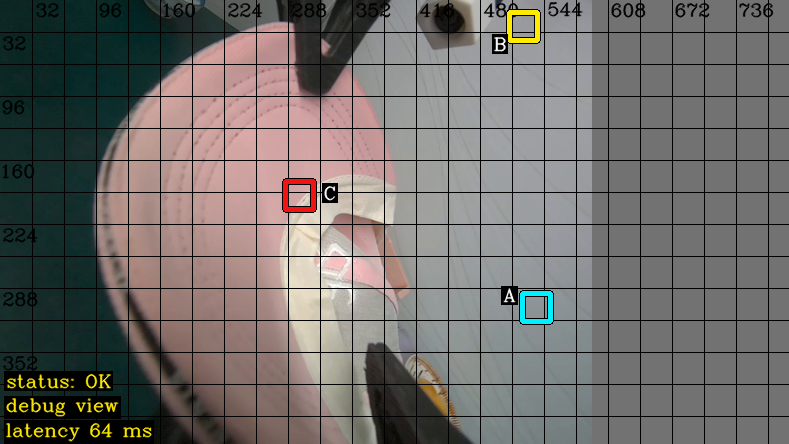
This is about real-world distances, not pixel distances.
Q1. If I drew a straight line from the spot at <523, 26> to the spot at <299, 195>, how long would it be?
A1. 66.1 cm

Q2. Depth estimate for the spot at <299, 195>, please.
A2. 12.9 cm

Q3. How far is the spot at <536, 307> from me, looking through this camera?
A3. 44.9 cm

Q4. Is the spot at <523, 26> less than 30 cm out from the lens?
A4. No

